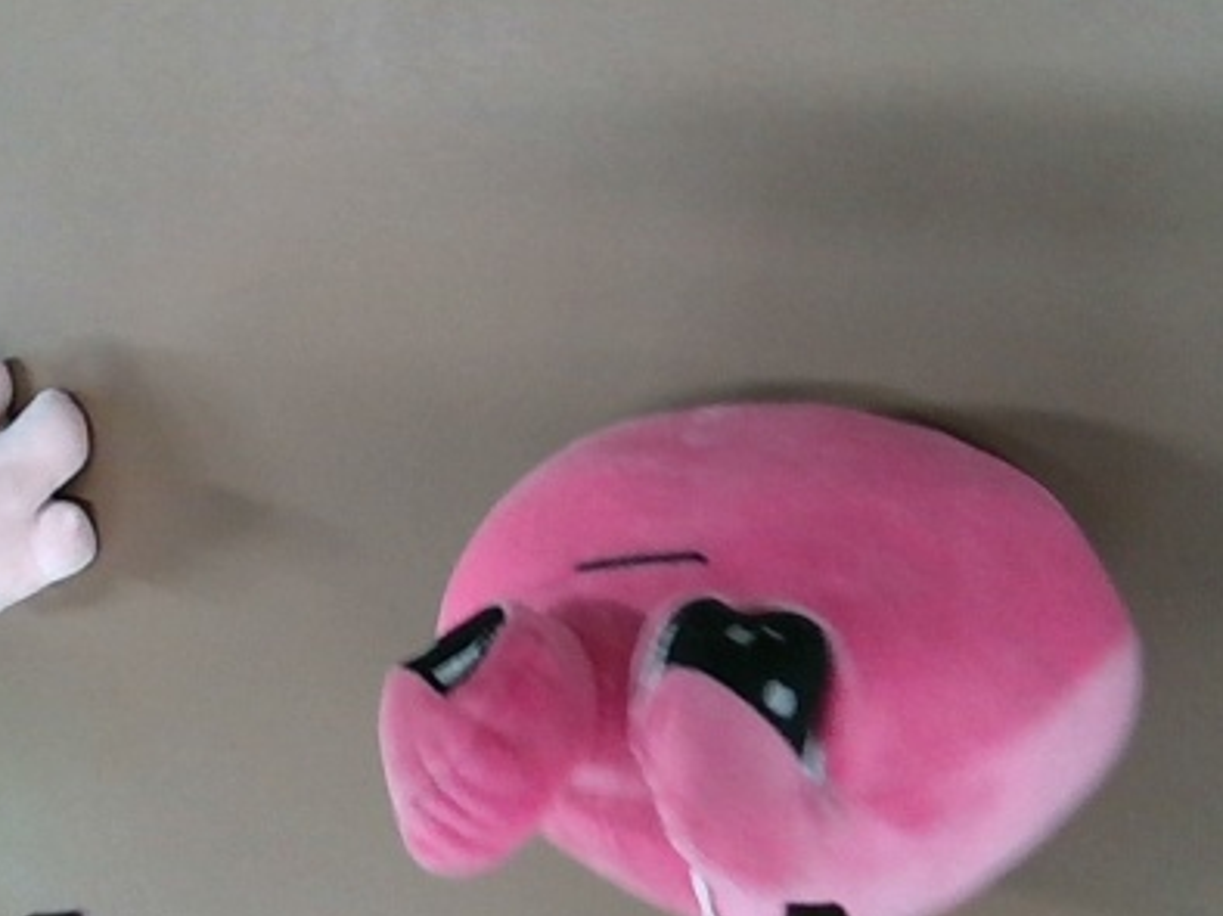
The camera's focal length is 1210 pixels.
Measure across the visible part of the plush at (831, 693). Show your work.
Physical size: about 17.0 cm
Edge pixels: (450, 581), (1102, 774)
Apparent size = sqrt((1102 - 450)^2 + (774 - 581)^2) = 680 px
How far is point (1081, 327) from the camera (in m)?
0.332
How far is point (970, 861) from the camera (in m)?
0.275
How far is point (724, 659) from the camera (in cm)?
24.6
